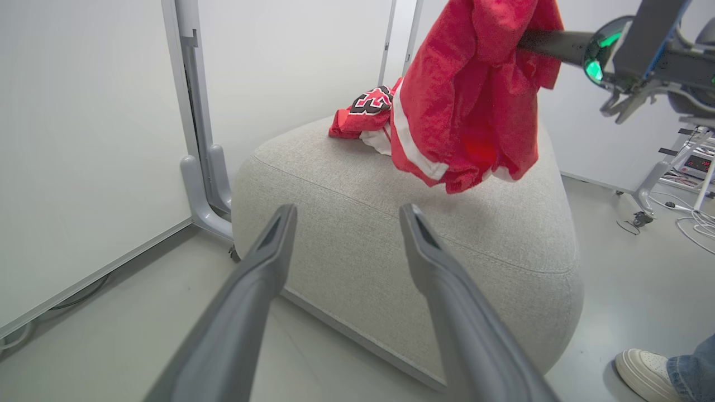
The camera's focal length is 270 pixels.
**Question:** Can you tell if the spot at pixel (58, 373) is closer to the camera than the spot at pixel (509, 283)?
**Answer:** No.

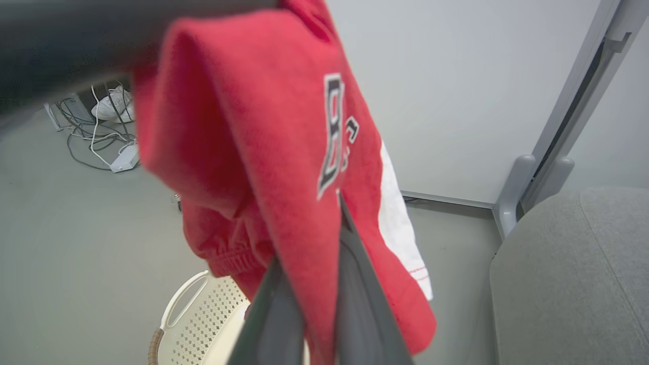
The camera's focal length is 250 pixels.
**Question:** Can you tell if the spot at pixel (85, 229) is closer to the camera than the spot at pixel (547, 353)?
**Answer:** No.

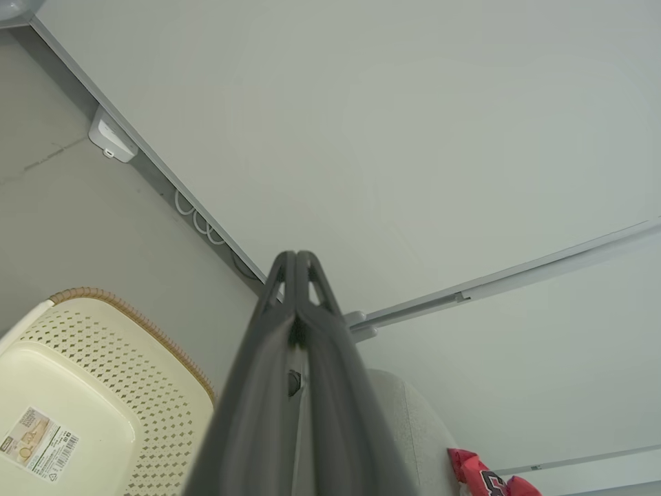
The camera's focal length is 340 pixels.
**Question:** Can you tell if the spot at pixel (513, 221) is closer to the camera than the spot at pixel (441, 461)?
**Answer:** No.

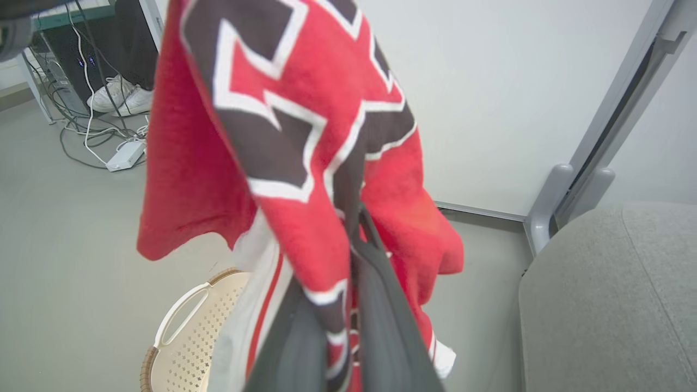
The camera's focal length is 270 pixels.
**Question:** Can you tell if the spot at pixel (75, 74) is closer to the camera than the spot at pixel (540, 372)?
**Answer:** No.

